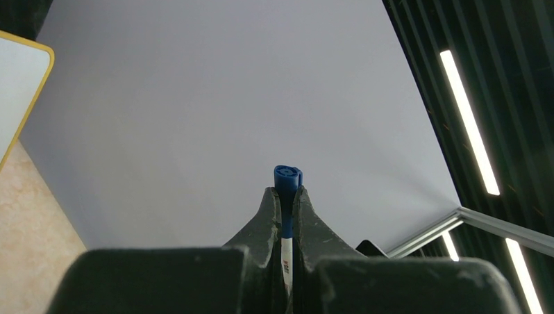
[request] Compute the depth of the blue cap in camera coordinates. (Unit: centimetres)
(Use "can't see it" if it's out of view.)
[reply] 14
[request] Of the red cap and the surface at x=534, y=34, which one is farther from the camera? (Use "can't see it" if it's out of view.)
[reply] can't see it
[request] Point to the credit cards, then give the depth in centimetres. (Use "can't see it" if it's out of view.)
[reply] can't see it
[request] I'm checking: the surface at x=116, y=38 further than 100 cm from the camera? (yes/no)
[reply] No
